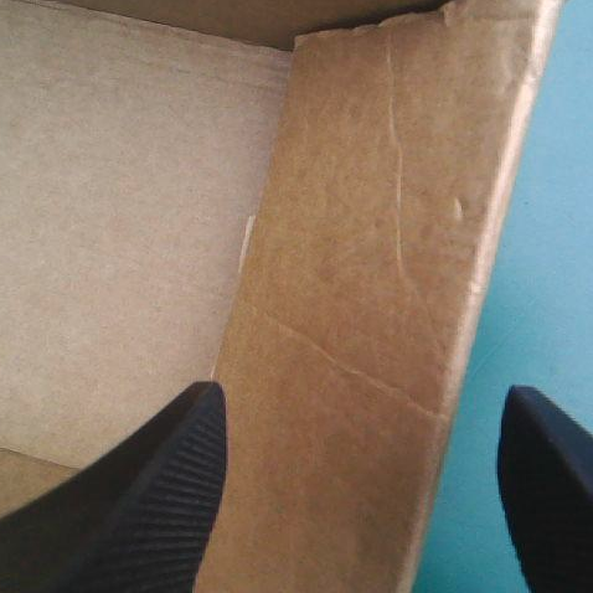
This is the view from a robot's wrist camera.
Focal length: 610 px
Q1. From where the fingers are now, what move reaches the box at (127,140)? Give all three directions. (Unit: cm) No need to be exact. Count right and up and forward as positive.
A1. [-9, 4, 13]

